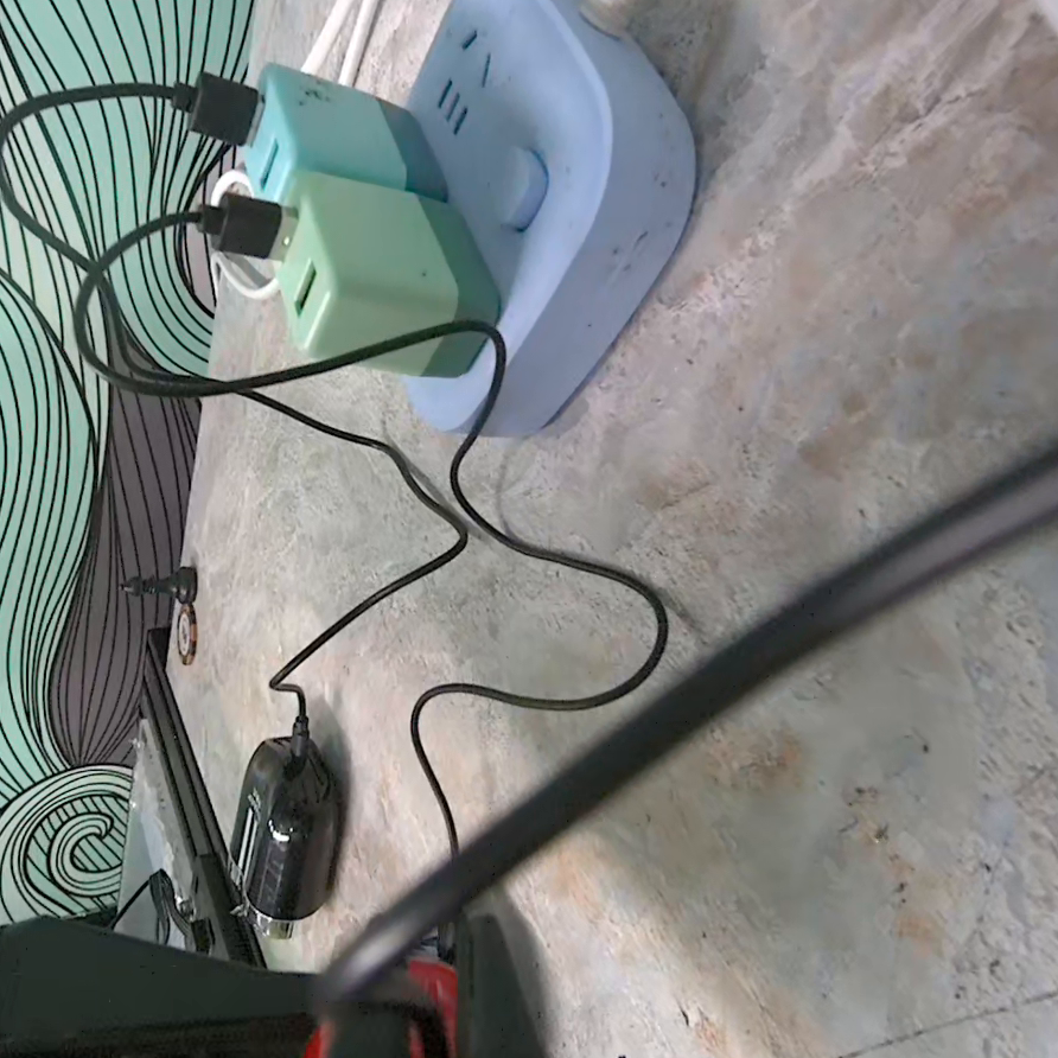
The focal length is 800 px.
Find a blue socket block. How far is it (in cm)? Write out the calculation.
Position in the image: (333, 131)
Endpoints: (255, 129), (438, 168)
Apparent size = √((438 - 255)² + (168 - 129)²) = 187 px
Physical size ≈ 4.9 cm
Depth = focal length · physical size / apparent size = 800 · 4.9 / 187 = 21.0 cm
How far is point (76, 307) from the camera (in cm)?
52.0
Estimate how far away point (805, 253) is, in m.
0.153
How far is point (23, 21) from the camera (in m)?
0.456
